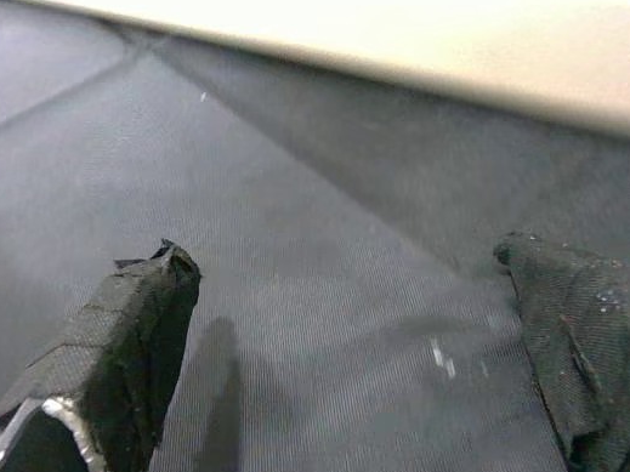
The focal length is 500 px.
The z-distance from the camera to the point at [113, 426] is 2.6 inches.
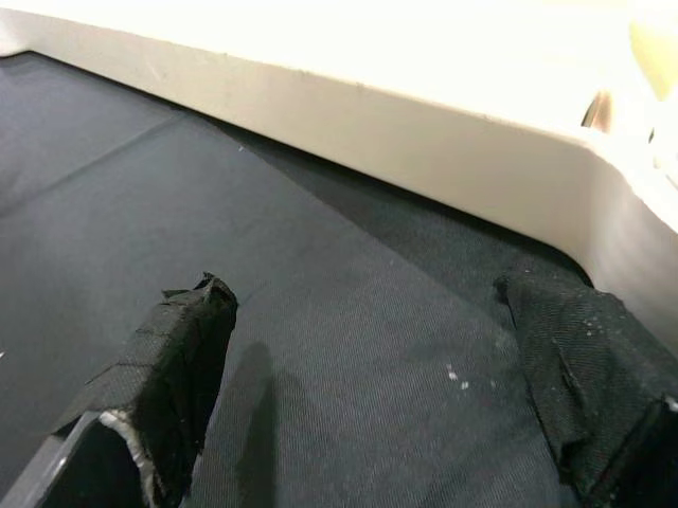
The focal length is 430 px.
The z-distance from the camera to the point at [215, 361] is 3.5 inches.
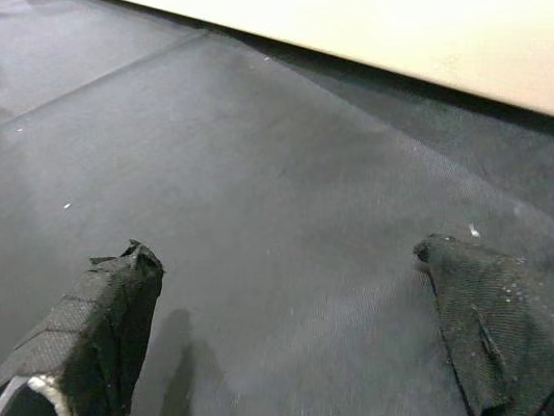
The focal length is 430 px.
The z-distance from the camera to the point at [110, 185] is 7.0 inches.
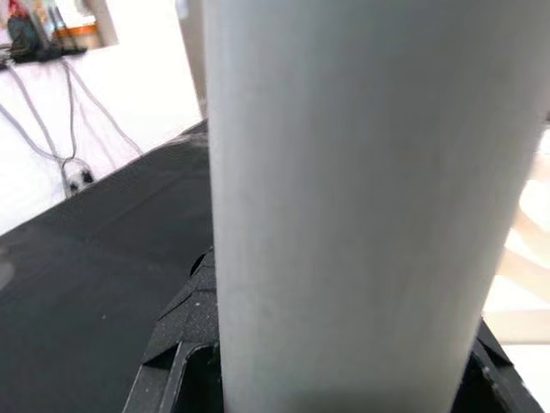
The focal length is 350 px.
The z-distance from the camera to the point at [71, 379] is 10.7 inches.
